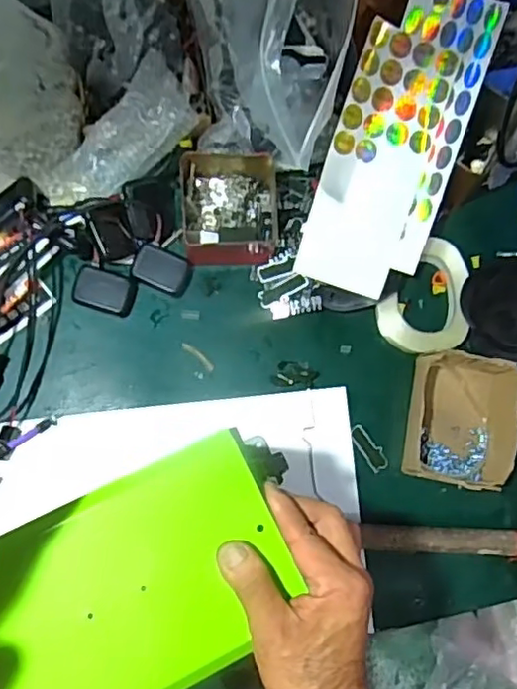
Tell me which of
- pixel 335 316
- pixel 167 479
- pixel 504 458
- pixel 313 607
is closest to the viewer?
pixel 313 607

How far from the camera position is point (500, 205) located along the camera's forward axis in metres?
0.722

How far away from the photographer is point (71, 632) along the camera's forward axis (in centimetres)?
36.0

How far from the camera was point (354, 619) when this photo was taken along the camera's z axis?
0.342 m

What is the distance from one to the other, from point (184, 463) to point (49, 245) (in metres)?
0.380

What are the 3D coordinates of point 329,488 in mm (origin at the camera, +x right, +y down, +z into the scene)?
(78, 158, 653)

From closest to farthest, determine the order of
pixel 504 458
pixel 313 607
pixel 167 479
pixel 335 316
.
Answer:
pixel 313 607
pixel 167 479
pixel 504 458
pixel 335 316

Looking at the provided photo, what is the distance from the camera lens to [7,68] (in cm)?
53.0

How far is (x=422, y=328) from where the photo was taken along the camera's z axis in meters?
0.688

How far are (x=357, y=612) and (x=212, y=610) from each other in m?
0.092

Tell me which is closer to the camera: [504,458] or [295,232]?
[504,458]

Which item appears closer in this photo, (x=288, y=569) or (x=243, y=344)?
(x=288, y=569)

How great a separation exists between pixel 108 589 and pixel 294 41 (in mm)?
609

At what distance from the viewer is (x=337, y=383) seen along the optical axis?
0.673m

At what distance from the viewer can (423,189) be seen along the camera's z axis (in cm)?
65.9

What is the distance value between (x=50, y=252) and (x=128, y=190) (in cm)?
11.0

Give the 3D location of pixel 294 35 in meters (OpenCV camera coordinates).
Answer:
(0.042, -0.328, 0.723)

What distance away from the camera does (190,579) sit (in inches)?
14.74

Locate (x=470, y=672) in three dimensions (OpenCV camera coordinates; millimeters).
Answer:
(385, 593, 1013)

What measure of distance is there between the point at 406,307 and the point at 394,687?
3.338ft

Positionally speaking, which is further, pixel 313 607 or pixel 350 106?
pixel 350 106

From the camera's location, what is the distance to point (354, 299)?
0.686 meters

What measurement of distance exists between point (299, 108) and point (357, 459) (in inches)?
14.33
